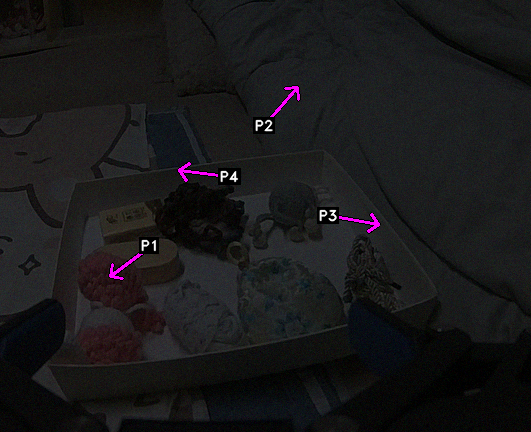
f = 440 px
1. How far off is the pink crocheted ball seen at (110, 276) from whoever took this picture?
33.9cm
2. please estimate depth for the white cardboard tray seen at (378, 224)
44.0cm
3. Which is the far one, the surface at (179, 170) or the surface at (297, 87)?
the surface at (297, 87)
